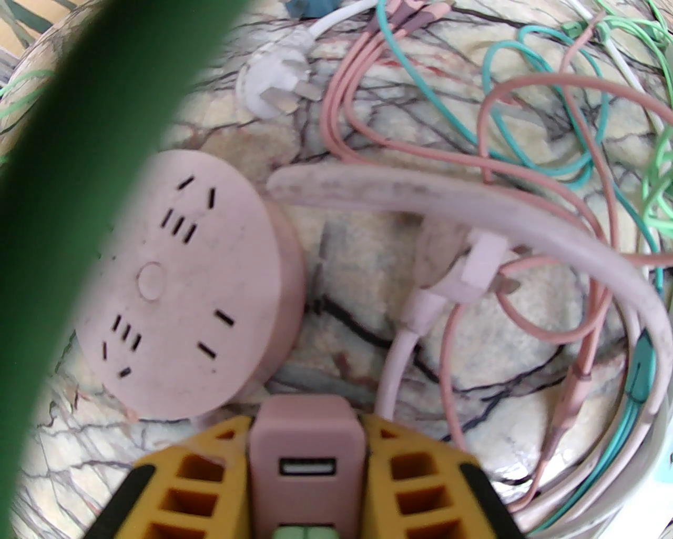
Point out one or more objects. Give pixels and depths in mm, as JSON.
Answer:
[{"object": "pink plug", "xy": [306, 421], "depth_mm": 67}]

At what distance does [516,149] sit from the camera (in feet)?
0.374

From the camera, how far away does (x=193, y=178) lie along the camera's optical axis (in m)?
0.117

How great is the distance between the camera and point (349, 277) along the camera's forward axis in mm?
128

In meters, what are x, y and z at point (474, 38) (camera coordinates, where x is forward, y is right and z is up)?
(0.127, 0.081, 0.107)

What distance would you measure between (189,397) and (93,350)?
51 millimetres

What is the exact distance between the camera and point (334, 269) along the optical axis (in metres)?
0.130

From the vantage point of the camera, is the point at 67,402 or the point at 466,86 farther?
the point at 67,402

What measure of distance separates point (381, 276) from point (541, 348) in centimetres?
6.9

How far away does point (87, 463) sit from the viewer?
0.150 meters

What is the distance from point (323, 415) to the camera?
2.81 inches

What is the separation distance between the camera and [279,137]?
14.4 centimetres

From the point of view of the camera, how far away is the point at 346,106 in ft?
0.454

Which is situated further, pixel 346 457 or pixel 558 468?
pixel 558 468

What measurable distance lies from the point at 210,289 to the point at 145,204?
1.75 inches

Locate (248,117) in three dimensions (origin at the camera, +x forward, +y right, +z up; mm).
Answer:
(150, -27, 65)

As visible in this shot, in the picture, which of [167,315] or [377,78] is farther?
[377,78]

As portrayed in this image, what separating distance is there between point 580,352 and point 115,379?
0.173 metres
